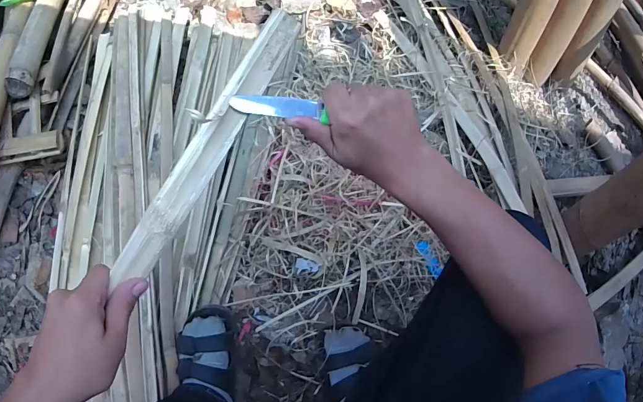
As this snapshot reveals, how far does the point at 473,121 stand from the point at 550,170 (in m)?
0.246

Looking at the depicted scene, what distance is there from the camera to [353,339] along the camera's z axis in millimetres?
636

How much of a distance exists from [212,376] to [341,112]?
0.457 metres

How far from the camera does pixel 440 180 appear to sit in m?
0.344

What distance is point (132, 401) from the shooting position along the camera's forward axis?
515 mm

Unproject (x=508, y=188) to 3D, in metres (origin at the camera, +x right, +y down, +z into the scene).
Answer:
(0.353, -0.013, 0.651)

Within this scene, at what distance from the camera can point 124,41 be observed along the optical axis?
0.708 m

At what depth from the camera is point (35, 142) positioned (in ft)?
2.049

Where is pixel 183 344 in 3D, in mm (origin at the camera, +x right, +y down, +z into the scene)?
(-210, 239, 564)

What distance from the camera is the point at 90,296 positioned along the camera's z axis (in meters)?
0.239

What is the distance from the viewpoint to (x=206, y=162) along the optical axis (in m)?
0.302

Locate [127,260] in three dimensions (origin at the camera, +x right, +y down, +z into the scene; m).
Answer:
(-0.150, 0.051, 0.272)

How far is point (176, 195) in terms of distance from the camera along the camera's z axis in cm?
29.0

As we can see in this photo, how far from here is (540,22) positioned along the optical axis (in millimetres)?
691
